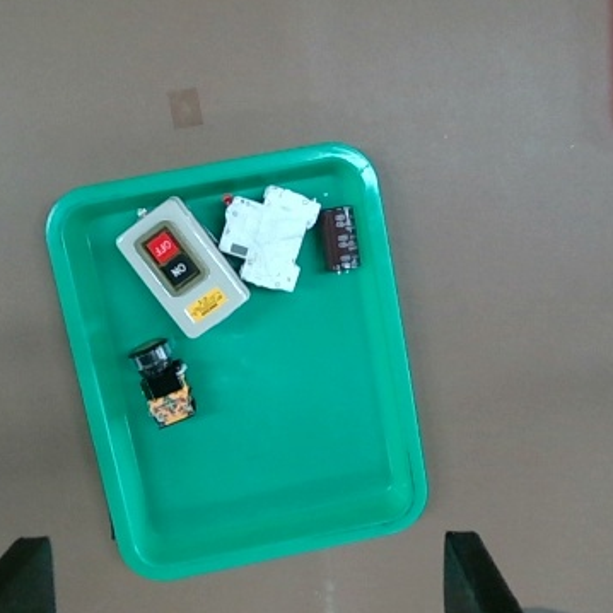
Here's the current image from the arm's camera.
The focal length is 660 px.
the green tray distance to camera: 573 mm
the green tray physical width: 262 mm
